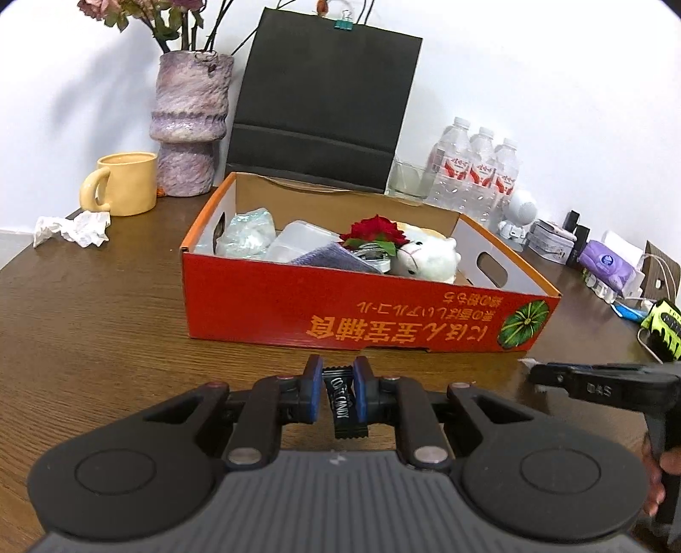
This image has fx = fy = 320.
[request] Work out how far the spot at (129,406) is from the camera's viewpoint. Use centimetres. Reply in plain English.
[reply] Roughly 15.1 cm from the viewpoint.
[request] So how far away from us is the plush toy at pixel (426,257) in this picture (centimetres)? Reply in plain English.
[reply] I'd estimate 28.2 cm.
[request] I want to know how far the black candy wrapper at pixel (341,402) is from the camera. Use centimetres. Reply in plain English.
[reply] The camera is 12.8 cm from the black candy wrapper at pixel (341,402).
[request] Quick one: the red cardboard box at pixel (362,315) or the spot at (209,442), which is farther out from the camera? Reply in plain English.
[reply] My answer is the red cardboard box at pixel (362,315).
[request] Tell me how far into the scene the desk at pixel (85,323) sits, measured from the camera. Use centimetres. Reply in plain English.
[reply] The depth is 19.2 cm.
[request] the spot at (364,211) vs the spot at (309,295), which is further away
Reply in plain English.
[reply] That's the spot at (364,211).
